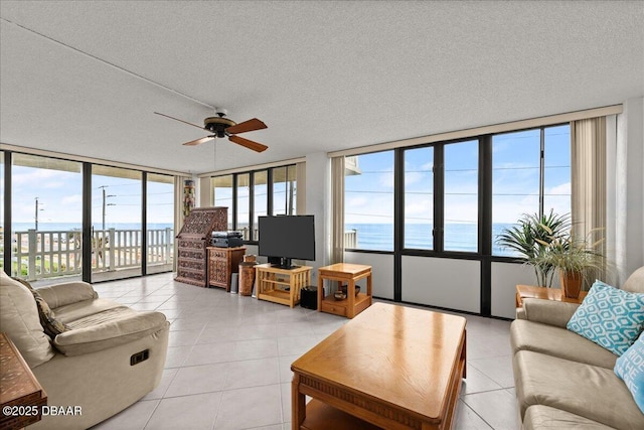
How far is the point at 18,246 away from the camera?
4.43 m

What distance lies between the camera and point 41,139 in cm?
372

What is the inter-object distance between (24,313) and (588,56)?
376cm

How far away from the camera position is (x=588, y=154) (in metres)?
2.78

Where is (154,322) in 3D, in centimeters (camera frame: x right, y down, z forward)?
(-116, 74, 182)

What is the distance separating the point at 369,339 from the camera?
1.73 metres

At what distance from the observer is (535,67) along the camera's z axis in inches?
77.9

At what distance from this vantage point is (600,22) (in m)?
1.53

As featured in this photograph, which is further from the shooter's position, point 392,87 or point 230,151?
point 230,151

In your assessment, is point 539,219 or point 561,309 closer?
point 561,309

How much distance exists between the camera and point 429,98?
2.48m

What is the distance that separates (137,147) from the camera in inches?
163

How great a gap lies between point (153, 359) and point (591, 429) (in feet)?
7.82

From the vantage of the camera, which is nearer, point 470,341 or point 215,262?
point 470,341

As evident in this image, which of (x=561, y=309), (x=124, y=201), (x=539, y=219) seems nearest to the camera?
(x=561, y=309)

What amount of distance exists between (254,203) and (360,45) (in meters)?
4.41

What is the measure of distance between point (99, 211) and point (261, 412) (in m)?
5.55

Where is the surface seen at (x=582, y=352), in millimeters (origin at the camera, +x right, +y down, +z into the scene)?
(1583, 839, 1607)

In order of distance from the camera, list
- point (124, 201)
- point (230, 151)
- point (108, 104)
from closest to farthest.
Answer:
point (108, 104), point (230, 151), point (124, 201)

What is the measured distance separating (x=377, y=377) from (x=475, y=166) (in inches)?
123

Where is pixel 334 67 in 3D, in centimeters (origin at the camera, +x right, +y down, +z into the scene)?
(10, -111, 200)

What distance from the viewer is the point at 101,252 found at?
544 centimetres

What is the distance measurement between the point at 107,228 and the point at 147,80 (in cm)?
472
